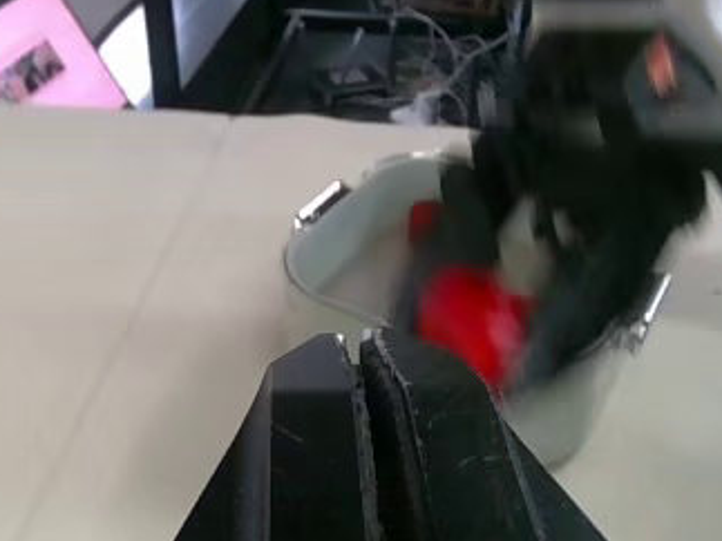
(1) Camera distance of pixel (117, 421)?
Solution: 16 inches
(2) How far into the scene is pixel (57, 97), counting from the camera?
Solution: 39 inches
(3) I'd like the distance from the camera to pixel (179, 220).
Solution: 22 inches
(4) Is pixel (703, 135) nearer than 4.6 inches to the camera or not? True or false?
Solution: false
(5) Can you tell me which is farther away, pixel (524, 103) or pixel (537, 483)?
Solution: pixel (524, 103)
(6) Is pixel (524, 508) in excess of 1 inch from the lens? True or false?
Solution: true
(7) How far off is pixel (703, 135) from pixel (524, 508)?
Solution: 7 inches
